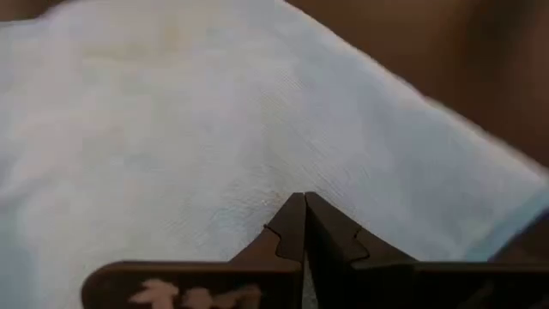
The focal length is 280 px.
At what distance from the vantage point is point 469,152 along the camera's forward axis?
0.119 meters

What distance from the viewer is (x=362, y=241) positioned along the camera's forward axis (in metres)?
0.066

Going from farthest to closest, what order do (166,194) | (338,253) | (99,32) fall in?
(99,32) → (166,194) → (338,253)

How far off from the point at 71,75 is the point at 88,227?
0.102m

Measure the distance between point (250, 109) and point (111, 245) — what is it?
9.1 cm

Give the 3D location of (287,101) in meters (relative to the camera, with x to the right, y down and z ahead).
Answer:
(0.007, -0.028, 0.146)

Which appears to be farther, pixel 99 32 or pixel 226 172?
pixel 99 32

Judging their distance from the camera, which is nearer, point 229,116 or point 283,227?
point 283,227

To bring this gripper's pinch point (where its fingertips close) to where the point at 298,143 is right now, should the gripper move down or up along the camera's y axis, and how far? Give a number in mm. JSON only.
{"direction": "up", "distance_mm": 24}

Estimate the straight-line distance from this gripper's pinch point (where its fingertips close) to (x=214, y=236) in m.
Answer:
0.041

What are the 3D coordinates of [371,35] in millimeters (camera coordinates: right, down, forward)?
(56, -70, 161)

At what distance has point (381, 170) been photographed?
0.122 m

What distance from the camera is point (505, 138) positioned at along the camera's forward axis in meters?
0.121

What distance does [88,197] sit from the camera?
0.134 metres

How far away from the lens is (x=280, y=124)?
0.460 feet

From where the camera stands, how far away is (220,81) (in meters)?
0.158

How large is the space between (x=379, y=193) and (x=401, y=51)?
8.5cm

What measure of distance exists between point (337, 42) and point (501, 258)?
0.415 feet

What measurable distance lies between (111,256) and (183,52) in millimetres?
121

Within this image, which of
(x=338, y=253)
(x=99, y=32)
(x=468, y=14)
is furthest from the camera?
(x=99, y=32)

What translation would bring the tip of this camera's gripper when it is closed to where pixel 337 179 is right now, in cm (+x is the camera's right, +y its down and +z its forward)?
(1.7, -0.8, 1.4)

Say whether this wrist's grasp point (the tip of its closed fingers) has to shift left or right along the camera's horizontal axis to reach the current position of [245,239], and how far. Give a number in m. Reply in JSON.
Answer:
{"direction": "left", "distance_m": 0.023}

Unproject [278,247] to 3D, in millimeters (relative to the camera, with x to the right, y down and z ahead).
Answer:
(1, 21, 63)

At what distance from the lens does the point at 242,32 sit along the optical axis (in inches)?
6.86

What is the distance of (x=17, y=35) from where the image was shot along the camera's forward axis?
0.193 meters

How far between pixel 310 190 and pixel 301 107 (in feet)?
0.146

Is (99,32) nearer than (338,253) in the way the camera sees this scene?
No
